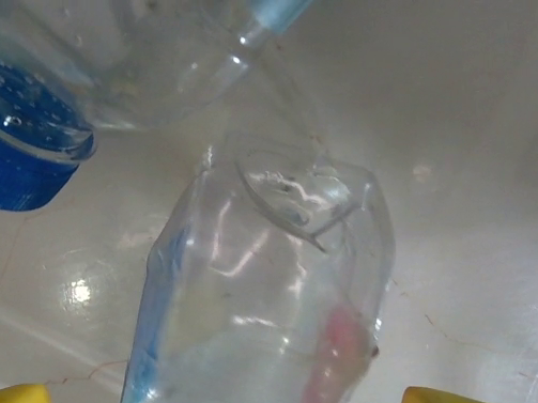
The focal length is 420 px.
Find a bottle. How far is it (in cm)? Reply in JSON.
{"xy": [269, 267], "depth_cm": 12.6}
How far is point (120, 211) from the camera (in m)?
0.130
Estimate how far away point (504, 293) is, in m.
0.128
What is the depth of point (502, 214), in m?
0.115
